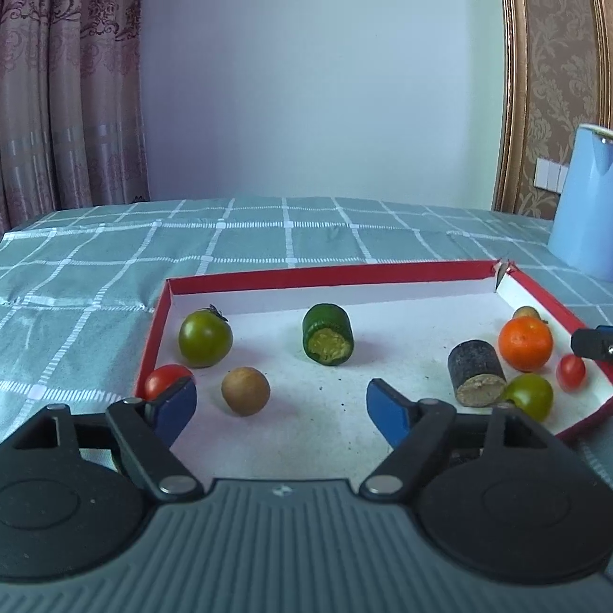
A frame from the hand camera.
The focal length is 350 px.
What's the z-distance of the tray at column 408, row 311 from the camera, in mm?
Approximately 282 mm
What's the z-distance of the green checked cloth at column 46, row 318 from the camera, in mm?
Approximately 265 mm
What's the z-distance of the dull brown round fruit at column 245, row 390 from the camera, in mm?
Approximately 178 mm
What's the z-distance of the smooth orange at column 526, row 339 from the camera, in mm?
Approximately 205 mm
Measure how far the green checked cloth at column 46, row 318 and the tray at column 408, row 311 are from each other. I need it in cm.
Approximately 31.8 cm
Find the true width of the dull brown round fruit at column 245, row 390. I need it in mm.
Approximately 25 mm
